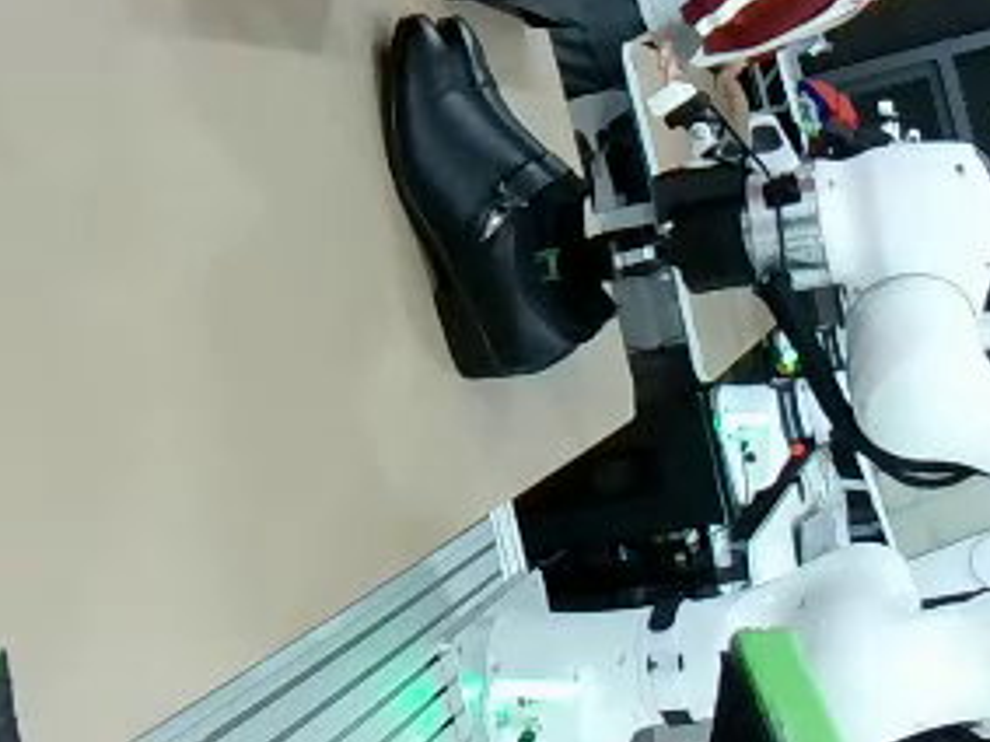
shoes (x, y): x=491, y=194
